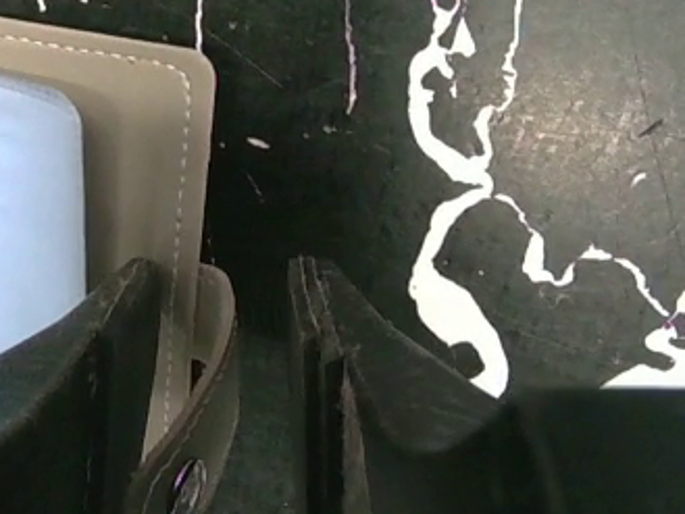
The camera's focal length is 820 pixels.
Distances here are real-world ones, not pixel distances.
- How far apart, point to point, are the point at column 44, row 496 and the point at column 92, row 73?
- 10.1 cm
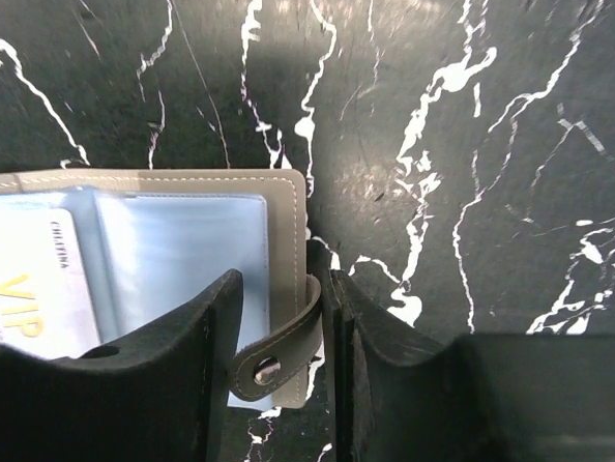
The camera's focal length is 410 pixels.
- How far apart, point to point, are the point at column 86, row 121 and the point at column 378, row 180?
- 10.7 cm
